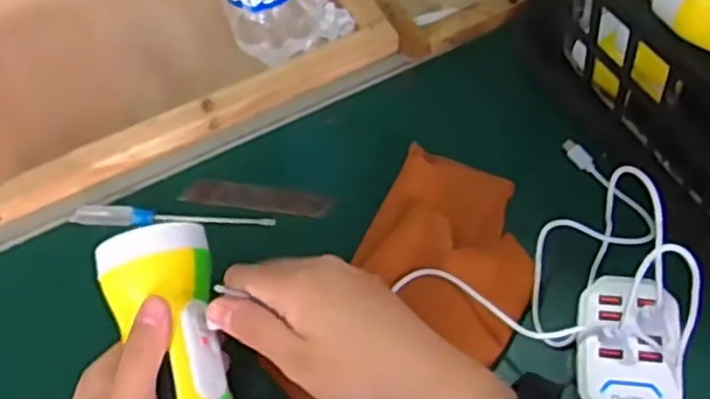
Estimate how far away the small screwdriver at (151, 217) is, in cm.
45.6
